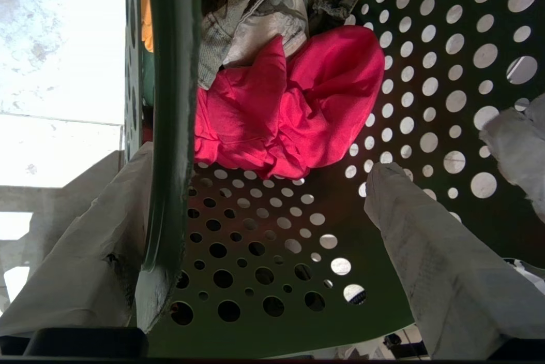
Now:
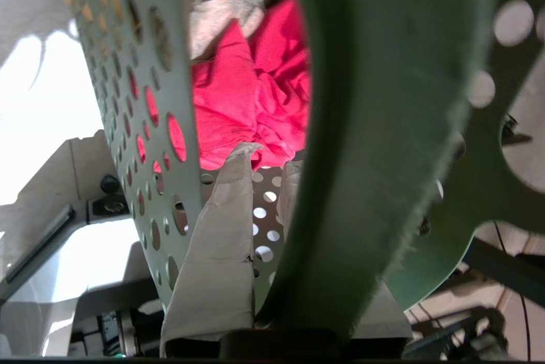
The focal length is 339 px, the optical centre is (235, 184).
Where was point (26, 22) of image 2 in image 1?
out of view
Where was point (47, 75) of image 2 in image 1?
out of view
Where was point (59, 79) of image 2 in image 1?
out of view
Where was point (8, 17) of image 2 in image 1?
out of view
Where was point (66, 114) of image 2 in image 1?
out of view
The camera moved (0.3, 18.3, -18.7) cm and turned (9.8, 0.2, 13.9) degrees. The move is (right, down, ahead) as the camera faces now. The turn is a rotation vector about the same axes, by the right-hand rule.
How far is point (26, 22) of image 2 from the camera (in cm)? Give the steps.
In image 1: out of view, so can't triangulate
Depth: about 52.1 cm
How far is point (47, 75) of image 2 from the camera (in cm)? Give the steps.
In image 1: out of view, so can't triangulate
Depth: about 56.1 cm
